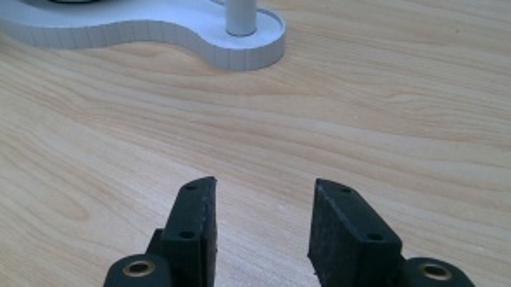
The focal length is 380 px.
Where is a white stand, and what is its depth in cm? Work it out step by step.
Pixel: (166, 16)
Edge pixels: (2, 30), (285, 30)
Size in the image = 285 - 2 = 283 px
Actual size ~ 20.2 cm
Depth = focal length * actual size / size in the image = 380 * 20.2 / 283 = 27.1 cm
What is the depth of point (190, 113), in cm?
21.1
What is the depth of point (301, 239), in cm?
15.7
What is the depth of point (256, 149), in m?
0.191
